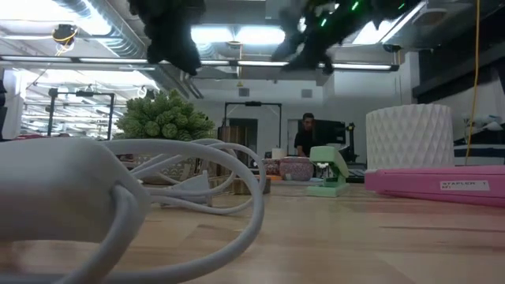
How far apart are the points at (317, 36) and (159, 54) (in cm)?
29.2
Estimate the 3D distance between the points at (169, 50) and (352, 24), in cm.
32.6
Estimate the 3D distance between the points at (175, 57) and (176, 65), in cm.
1.2
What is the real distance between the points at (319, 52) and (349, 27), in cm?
7.0
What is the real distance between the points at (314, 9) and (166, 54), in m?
0.300
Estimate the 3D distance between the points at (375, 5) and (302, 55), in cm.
16.7
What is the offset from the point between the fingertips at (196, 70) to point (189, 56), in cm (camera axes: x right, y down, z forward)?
-0.6, -1.6, -2.3
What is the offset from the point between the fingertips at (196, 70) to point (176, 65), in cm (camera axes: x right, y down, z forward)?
-3.7, -1.2, 0.8
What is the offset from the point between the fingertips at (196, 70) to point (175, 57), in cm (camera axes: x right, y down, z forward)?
-3.7, -2.3, 0.6
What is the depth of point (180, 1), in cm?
41.2
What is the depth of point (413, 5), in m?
0.462
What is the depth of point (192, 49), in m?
0.409
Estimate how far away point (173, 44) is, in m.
0.394
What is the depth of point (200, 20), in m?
0.473
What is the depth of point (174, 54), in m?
0.436
